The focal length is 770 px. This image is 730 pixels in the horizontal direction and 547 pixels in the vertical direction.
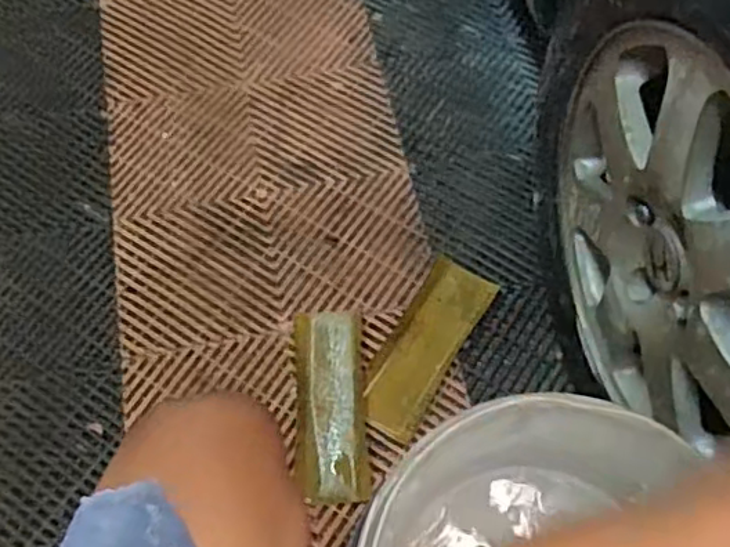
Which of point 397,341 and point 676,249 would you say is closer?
point 676,249

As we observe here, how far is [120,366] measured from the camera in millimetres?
960

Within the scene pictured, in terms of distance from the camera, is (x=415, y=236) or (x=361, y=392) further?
(x=415, y=236)

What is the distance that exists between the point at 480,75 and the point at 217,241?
0.46m

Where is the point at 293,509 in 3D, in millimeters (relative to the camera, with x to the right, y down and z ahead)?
(-52, 173, 567)

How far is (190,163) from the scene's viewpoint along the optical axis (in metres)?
1.10

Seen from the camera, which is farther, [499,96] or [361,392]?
[499,96]

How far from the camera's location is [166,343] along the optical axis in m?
0.97

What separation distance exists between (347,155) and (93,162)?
0.36 m

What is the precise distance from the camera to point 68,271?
3.343 feet

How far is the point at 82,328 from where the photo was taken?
3.227ft

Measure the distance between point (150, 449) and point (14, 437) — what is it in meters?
0.46

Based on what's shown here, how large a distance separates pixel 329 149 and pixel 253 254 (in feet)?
0.65

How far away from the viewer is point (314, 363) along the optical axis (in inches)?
36.75

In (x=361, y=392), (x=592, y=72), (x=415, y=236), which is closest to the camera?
(x=592, y=72)

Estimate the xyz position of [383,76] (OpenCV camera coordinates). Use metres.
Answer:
(0.028, -0.293, 1.153)

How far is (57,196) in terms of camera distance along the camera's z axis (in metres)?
1.07

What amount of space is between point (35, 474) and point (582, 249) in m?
0.69

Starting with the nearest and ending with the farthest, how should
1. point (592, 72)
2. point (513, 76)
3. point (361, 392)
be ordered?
point (592, 72) < point (361, 392) < point (513, 76)

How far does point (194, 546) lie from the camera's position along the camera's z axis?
1.668 feet

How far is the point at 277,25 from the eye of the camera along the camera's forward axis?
47.56 inches

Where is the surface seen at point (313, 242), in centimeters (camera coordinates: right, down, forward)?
(-6.9, -4.1, 102.5)

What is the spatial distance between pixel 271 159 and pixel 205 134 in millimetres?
114
